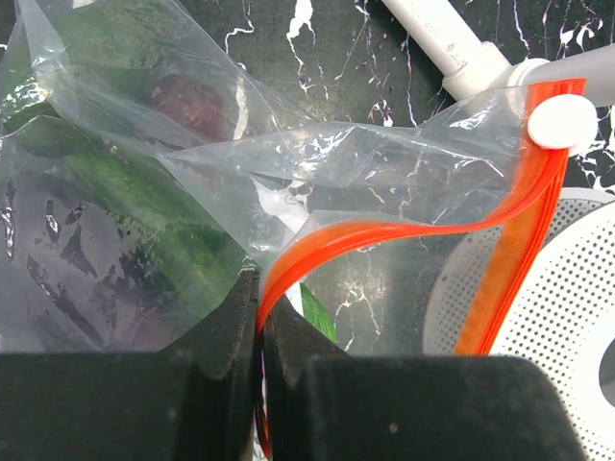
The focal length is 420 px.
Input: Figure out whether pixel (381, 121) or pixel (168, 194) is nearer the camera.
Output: Pixel (168, 194)
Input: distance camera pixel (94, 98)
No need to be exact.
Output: 22 cm
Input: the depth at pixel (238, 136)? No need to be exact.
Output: 24 cm
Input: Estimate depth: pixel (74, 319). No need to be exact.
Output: 23 cm
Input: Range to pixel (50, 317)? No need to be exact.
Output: 23 cm
